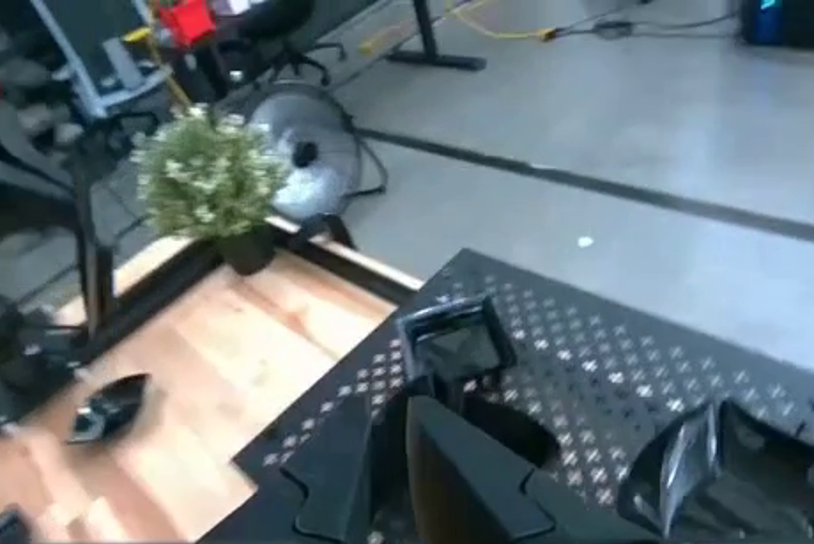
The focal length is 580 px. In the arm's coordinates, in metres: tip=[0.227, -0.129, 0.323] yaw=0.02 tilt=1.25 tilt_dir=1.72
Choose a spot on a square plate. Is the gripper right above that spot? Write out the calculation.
Square plate: pixel (457, 335)
Spot straight below the gripper: below the picture
Gap right in the picture ≈ 0.002 m
Gap up in the picture ≈ 0.197 m
Picture right, in the arm's axes = (cos(yaw), sin(yaw)) = (cos(0.02), sin(0.02)) = (1.000, 0.020)
Picture up, in the arm's axes = (-sin(yaw), cos(yaw)) = (-0.020, 1.000)
Move = gap right × picture right + gap up × picture up = 0.002 × (1.000, 0.020) + 0.197 × (-0.020, 1.000) = (-0.002, 0.197) m
Goal = tip + move = (0.227, -0.129) + (-0.002, 0.197) = (0.225, 0.068) m
Length of the move = √((-0.002)² + 0.197²) = 0.197 m
Lined up (within 0.02 m)? 0.197 ≥ 0.02, so no
